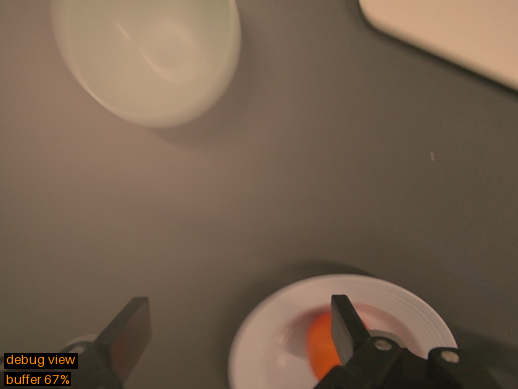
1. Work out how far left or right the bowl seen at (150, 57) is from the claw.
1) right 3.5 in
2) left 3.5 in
2)
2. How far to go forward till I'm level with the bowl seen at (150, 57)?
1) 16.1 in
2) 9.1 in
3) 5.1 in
3)
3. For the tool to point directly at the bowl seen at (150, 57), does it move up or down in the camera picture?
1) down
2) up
2)
